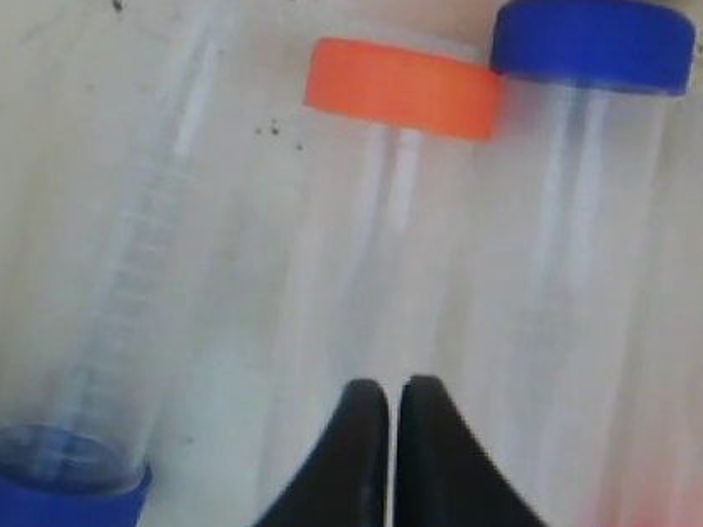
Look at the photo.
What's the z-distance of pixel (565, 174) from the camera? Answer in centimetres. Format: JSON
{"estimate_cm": 16.2}
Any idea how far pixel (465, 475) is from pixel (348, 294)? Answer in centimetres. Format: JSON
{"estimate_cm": 8.4}
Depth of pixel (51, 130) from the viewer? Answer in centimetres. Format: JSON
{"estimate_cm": 16.2}
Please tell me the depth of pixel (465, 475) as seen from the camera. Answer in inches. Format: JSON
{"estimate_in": 3.5}
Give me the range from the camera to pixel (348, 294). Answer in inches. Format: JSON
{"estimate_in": 6.7}
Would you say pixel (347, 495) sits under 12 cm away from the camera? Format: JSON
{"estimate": true}
